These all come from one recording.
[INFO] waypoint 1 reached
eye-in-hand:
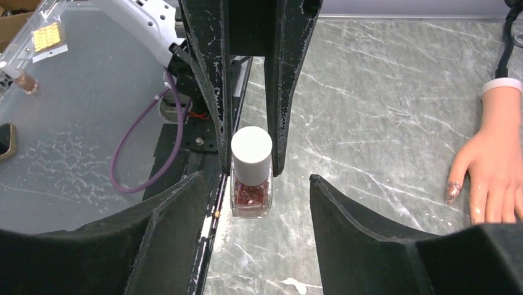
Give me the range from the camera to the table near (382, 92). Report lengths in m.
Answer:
0.469 m
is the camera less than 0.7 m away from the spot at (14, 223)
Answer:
Yes
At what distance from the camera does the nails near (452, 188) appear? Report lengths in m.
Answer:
0.365 m
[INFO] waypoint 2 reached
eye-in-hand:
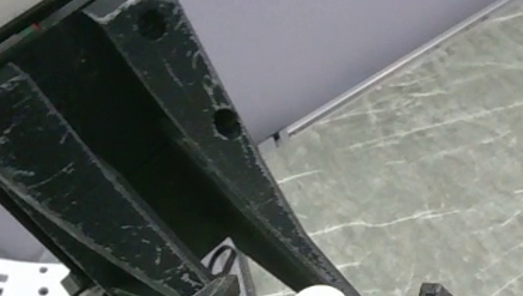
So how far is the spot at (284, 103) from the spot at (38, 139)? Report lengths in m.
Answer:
0.580 m
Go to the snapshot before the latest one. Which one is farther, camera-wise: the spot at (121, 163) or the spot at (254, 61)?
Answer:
The spot at (254, 61)
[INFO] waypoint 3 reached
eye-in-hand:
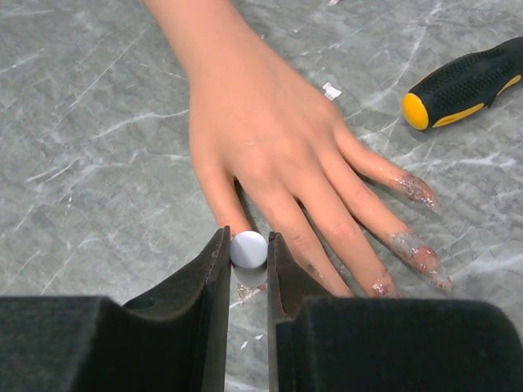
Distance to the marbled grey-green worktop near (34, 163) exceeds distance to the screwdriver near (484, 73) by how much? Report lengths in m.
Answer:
0.072 m
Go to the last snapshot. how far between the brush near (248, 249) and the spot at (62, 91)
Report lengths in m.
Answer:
0.210 m
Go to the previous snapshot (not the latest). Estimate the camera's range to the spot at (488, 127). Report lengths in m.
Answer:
0.551 m
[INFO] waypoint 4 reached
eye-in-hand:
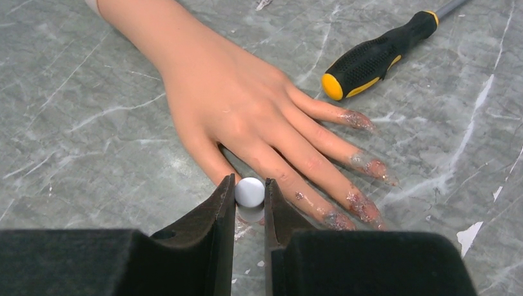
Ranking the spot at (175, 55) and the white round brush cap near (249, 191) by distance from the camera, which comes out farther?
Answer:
The spot at (175, 55)
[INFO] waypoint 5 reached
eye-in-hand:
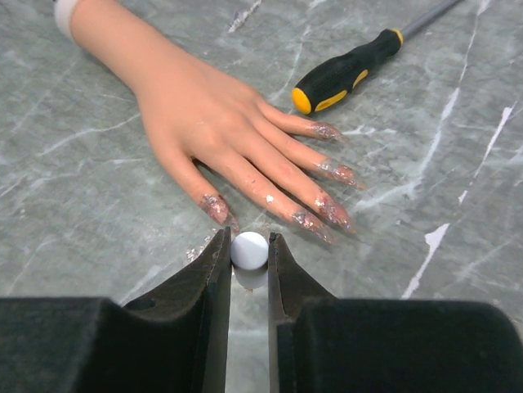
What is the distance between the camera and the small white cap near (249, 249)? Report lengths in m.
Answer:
0.135 m
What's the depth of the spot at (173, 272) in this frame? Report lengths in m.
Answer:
0.240 m
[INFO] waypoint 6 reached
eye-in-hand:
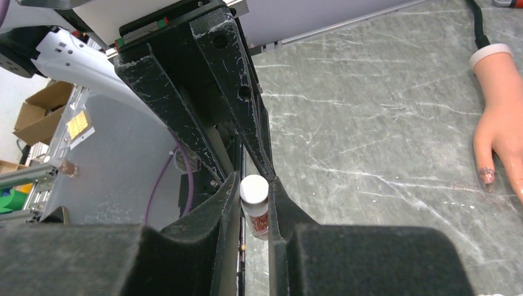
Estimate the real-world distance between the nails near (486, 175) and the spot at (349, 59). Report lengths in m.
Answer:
0.308 m
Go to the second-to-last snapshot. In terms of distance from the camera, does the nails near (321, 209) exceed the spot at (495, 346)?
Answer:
Yes
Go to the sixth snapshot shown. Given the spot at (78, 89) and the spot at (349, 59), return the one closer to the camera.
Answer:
The spot at (349, 59)
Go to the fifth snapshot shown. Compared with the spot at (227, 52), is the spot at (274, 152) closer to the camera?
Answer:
Yes
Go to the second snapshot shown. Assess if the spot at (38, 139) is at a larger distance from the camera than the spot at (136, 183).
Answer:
No
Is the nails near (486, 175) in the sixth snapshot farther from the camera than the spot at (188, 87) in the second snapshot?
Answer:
Yes
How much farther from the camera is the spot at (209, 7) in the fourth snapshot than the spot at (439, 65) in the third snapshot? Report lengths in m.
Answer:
0.032 m
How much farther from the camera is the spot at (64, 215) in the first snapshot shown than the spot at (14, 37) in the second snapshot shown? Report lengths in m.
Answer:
0.253 m
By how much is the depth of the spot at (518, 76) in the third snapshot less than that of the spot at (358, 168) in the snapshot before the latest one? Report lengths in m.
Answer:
0.076 m
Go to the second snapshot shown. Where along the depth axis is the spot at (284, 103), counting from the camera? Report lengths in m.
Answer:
0.732 m
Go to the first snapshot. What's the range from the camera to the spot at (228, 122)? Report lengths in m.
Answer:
0.128 m
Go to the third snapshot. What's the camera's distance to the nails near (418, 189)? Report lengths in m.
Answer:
0.178 m
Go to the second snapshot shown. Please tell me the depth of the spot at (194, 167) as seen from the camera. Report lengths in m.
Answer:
0.188 m
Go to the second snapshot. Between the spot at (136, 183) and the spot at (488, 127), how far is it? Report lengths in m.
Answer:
0.435 m
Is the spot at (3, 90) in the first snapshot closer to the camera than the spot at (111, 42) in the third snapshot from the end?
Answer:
No
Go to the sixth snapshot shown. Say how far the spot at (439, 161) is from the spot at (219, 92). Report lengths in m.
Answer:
0.362 m
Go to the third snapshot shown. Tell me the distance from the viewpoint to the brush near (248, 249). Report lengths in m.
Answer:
0.135 m
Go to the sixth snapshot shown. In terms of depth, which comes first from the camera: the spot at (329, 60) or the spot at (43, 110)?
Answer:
The spot at (329, 60)
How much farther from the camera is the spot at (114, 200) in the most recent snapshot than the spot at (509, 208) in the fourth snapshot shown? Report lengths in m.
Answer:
0.376 m
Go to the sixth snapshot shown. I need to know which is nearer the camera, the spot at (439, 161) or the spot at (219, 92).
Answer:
The spot at (219, 92)
